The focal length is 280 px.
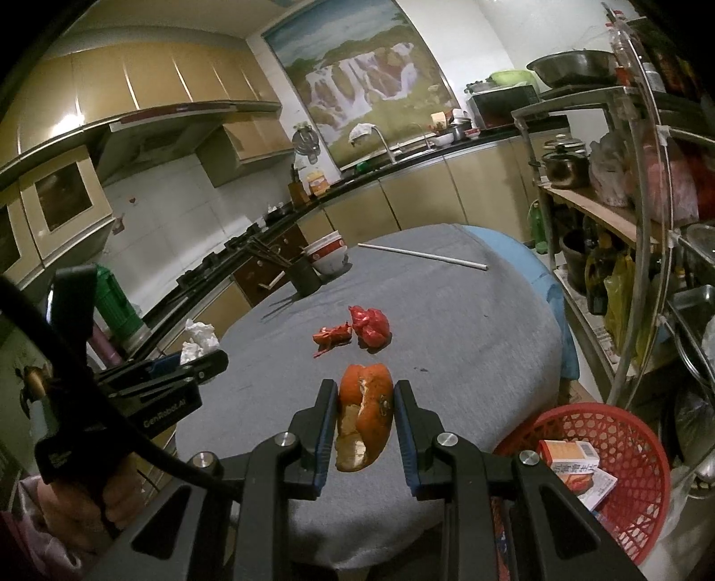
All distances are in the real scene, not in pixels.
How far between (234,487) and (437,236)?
0.722 metres

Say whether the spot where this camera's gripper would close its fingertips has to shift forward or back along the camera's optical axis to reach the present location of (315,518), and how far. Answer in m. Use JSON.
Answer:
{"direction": "forward", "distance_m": 0.096}

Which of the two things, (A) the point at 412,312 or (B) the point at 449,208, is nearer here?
(A) the point at 412,312

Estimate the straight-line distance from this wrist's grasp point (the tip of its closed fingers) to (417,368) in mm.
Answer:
234

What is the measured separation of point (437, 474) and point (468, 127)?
6.602ft

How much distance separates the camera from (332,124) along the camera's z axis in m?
1.840

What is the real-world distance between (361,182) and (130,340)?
149.8 cm

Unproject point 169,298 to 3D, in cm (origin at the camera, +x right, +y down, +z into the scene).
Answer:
(-102.4, -8.4, 119.9)

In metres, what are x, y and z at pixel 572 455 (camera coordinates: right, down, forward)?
(0.241, 0.161, 0.212)

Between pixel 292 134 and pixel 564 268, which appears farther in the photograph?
pixel 292 134

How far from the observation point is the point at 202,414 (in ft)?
1.589

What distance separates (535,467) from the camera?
62mm

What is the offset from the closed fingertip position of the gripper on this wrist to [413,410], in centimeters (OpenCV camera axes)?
(1.8, 0.0, -3.2)

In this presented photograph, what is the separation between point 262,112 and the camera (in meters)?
1.650

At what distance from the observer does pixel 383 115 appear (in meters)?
1.719

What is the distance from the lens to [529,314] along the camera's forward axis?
1.023 ft

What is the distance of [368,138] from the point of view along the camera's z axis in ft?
5.707

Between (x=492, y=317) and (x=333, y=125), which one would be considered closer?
(x=492, y=317)

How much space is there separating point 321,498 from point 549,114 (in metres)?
2.117

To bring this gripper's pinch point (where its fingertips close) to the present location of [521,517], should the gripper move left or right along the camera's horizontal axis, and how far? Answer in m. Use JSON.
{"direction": "right", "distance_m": 0.042}

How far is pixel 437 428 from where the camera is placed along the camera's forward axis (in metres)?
0.087

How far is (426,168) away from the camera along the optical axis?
1416 mm

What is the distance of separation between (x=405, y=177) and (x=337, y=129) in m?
0.907

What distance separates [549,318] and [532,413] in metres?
0.121

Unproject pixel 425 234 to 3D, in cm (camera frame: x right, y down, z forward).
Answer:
(18.1, -22.6, 74.2)

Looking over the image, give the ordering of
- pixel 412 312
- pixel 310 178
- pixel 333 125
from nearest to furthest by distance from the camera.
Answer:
pixel 412 312
pixel 333 125
pixel 310 178

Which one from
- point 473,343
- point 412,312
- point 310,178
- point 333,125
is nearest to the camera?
point 473,343
